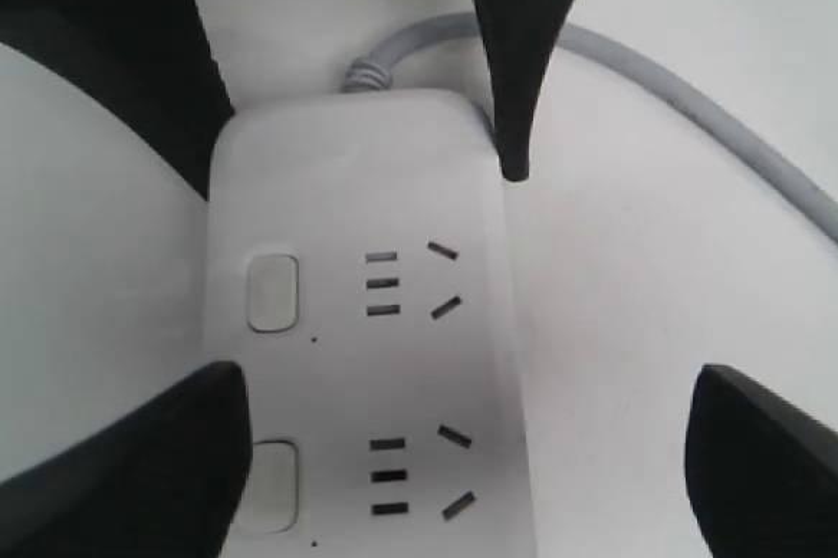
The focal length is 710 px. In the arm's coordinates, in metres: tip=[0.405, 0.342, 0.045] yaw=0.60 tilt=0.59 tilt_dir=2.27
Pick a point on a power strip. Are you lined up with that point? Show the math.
Power strip: pixel (374, 370)
Spot straight below the gripper: (471, 443)
Offset right in the image: about -0.021 m
Offset up in the image: about 0.016 m
Image right, in the arm's axes = (cos(yaw), sin(yaw)) = (cos(0.60), sin(0.60)) = (0.825, 0.565)
Image up, in the arm's axes = (-sin(yaw), cos(yaw)) = (-0.565, 0.825)
Move = offset right * image right + offset up * image up = -0.021 * (0.825, 0.565) + 0.016 * (-0.565, 0.825) = (-0.026, 0.001) m
Goal = tip + move = (0.405, 0.342) + (-0.026, 0.001) = (0.379, 0.343) m
Length of the move = sqrt((-0.026)^2 + 0.001^2) = 0.026 m
Lined up (within 0.02 m)? 0.026 >= 0.02, so no
